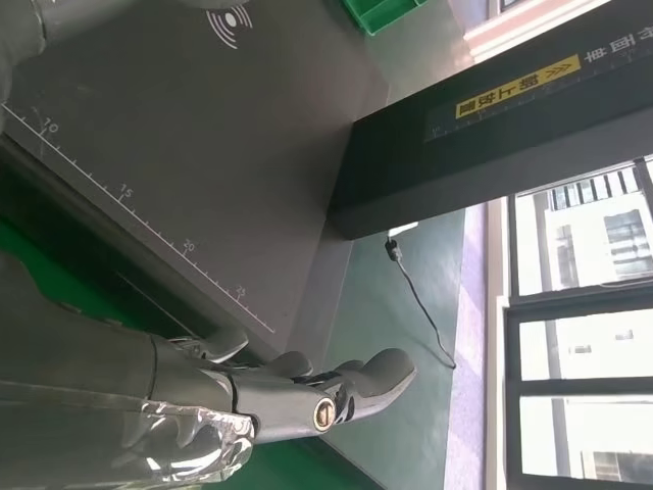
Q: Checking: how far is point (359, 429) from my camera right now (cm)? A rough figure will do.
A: 38 cm
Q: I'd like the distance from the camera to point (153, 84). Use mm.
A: 241 mm
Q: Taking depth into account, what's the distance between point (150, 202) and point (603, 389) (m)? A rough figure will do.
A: 2.73 m
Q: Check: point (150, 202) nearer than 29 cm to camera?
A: Yes
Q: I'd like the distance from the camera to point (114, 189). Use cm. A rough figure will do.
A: 21 cm
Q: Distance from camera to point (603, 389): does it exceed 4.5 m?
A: No
